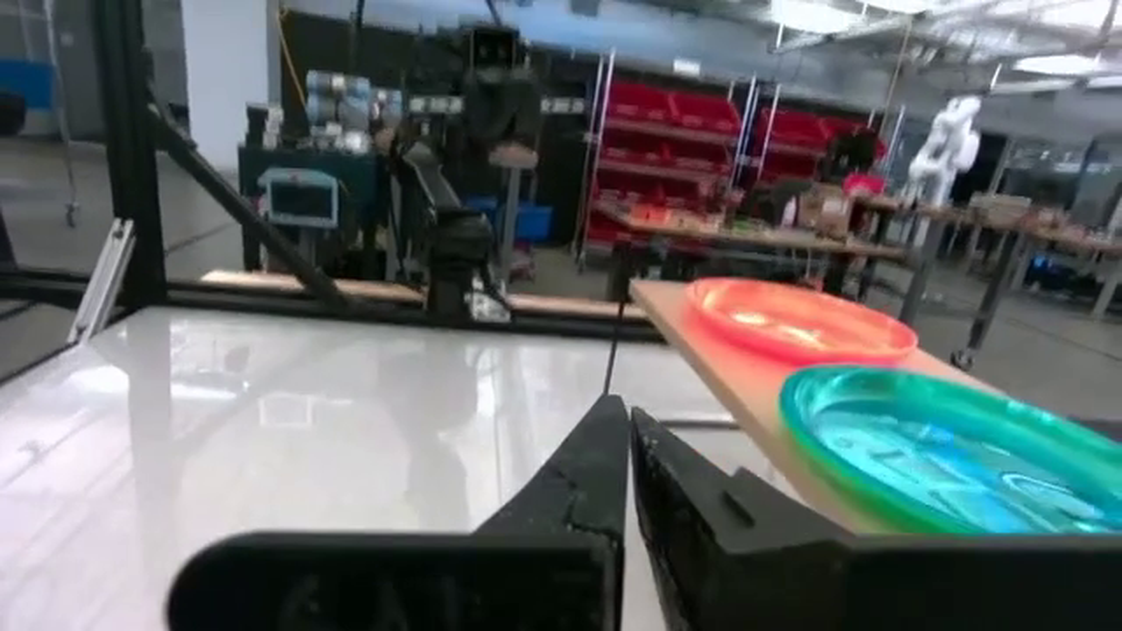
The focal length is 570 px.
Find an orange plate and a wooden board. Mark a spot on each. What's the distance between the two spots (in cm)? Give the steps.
Orange plate: at (793, 323), depth ≈ 42.1 cm
Wooden board: at (742, 375), depth ≈ 31.9 cm
Difference in the image plane ≈ 7.6 cm
Depth difference = 42.1 − 31.9 = 10.2 cm
Straight-line distance = √(difference in the image plane² + depth difference²) = √(7.6² + 10.2²) = 12.7 cm
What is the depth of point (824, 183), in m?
3.77
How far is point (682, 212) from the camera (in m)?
3.43
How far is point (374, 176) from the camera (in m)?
2.51
